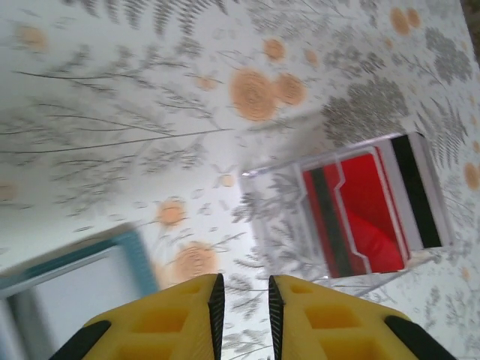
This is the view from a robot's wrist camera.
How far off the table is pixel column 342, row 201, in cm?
Relative to the table, the height of pixel column 342, row 201 is 3.9 centimeters.
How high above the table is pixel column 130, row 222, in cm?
Relative to the table, the height of pixel column 130, row 222 is 0.0 centimeters.
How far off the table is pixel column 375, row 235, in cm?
Measured up from the table, pixel column 375, row 235 is at 5.4 centimeters.
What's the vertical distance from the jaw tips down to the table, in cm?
The tool tip's height over the table is 10.8 centimeters.
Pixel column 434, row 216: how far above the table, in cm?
Measured up from the table, pixel column 434, row 216 is at 7.5 centimeters.
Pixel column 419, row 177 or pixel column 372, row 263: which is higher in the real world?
Of pixel column 419, row 177 and pixel column 372, row 263, pixel column 419, row 177 is higher.
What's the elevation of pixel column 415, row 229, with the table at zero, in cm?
Measured up from the table, pixel column 415, row 229 is at 6.9 centimeters.
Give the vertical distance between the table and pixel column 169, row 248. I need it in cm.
Pixel column 169, row 248 is 0.0 centimeters above the table.
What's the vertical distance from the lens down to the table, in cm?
The lens's height over the table is 19.3 centimeters.
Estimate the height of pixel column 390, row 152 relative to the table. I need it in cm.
Relative to the table, the height of pixel column 390, row 152 is 6.6 centimeters.
